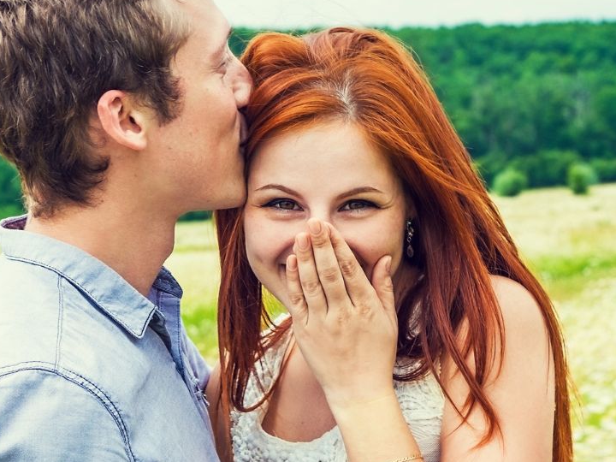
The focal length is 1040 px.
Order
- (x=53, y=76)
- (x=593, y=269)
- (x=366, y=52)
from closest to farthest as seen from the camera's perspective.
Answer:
(x=53, y=76)
(x=366, y=52)
(x=593, y=269)

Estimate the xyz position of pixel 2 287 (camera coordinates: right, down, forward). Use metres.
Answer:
(-0.80, 0.15, 2.66)

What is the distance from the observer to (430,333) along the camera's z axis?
3165 millimetres

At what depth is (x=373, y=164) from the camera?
300 centimetres

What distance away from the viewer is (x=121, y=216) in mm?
2909

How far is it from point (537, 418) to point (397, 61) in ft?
3.74

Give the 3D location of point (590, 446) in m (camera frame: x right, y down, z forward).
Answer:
(2.12, 1.62, 7.97)

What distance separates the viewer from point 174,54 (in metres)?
2.86

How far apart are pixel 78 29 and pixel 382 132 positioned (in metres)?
0.90

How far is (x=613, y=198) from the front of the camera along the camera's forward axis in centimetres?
4010

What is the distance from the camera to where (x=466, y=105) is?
7377 cm

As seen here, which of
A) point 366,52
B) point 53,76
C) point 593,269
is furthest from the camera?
point 593,269

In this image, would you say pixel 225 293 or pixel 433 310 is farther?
pixel 225 293

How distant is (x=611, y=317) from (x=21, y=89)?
11.9 metres

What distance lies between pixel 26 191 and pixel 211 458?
0.93 m

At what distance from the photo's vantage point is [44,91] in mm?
2732

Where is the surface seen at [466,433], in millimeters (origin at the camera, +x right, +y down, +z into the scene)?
(438, 561, 2907)

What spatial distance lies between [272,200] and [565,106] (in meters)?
76.2

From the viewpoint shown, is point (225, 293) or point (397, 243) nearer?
point (397, 243)

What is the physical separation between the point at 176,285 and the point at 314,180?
0.63m

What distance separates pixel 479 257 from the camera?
3098 millimetres

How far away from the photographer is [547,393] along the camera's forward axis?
2978mm

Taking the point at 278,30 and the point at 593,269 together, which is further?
the point at 593,269
